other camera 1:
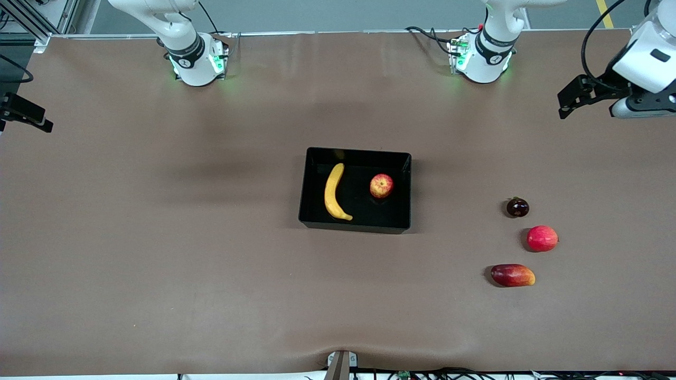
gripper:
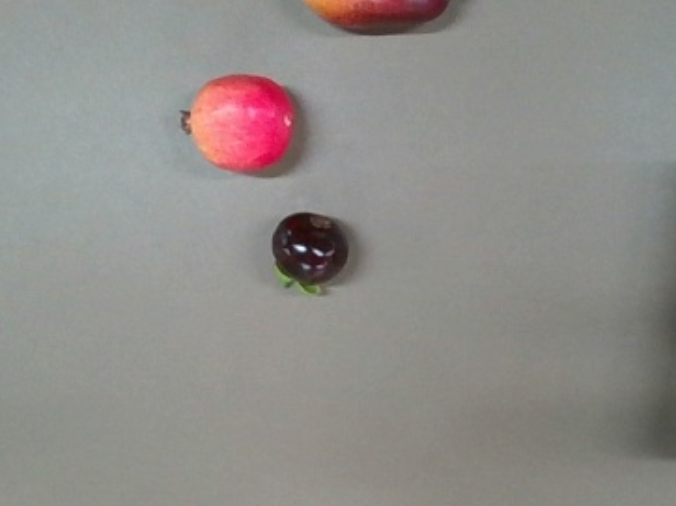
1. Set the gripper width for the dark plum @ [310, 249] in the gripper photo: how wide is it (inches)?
Roughly 2.3 in.
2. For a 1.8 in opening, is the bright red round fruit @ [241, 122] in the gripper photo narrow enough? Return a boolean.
False
